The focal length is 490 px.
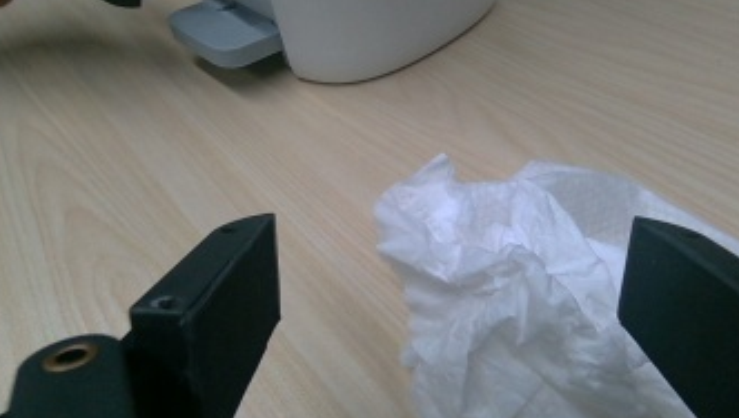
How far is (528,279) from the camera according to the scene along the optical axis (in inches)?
4.71

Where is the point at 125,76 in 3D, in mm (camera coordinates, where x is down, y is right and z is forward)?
(-80, -146, 300)

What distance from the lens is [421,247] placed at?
14.6cm

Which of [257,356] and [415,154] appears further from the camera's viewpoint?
[415,154]

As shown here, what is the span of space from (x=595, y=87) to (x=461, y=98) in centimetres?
7.5

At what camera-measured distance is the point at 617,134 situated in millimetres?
231

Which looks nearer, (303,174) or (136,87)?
(303,174)

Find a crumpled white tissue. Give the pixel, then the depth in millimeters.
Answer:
(515, 307), 122 millimeters

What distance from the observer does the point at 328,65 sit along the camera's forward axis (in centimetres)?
26.3

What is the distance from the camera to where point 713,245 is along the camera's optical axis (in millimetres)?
79

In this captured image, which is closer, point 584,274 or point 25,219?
point 584,274

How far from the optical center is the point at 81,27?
346 mm

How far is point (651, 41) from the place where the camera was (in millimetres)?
285

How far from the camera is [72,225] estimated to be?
22.0 cm

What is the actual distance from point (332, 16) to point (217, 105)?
83mm

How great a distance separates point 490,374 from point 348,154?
5.37 inches

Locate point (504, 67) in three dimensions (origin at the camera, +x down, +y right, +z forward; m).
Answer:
(-0.082, 0.079, 0.277)

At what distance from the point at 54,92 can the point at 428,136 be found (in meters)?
0.22
